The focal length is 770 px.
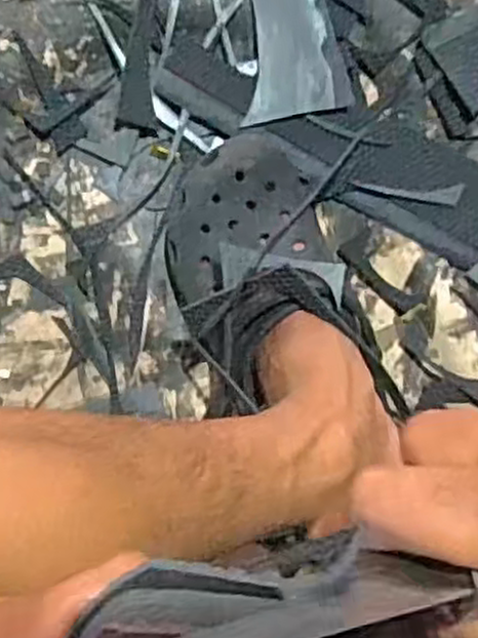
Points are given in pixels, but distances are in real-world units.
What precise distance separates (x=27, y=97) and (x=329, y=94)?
21.6 cm

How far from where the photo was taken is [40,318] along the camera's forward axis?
21.56 inches

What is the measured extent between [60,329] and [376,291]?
230mm

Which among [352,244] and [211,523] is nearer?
[211,523]

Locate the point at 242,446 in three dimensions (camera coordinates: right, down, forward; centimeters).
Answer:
(0.2, 6.4, 38.9)

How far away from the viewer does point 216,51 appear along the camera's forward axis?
1.781 ft

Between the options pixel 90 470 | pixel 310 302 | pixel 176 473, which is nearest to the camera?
pixel 90 470

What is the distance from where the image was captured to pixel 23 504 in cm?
26.5

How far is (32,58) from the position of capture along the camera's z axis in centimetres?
53.8

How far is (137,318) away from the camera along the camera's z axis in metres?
0.550

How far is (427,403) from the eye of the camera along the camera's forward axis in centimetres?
55.9

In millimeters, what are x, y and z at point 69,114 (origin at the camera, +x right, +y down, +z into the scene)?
(-122, -147, 545)

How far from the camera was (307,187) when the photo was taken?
0.537 meters

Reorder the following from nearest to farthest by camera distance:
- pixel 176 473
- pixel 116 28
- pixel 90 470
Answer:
pixel 90 470 → pixel 176 473 → pixel 116 28

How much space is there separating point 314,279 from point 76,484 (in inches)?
8.86

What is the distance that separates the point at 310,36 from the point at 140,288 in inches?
8.48

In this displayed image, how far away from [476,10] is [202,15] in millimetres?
195

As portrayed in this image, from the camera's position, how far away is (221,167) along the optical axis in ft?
1.629

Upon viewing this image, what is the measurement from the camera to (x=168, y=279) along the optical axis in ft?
1.801

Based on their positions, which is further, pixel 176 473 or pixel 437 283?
pixel 437 283

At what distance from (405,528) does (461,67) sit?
43.3cm

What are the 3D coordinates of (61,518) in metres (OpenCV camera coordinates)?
(-0.063, 0.070, 0.274)
